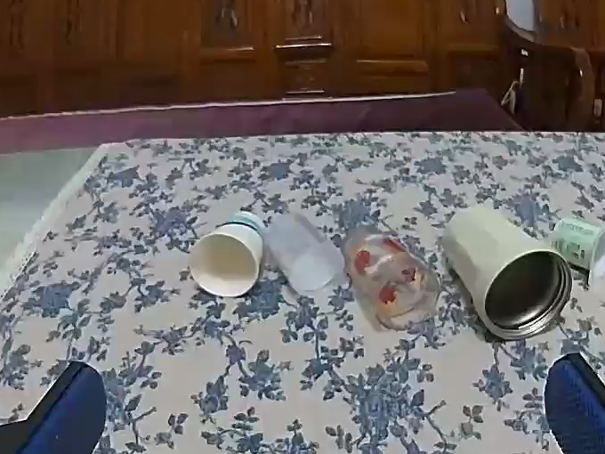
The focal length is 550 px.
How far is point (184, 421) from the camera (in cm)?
39.2
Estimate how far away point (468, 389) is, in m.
0.420
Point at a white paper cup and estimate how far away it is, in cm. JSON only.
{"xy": [227, 261], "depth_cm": 53.0}
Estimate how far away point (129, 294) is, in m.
0.541
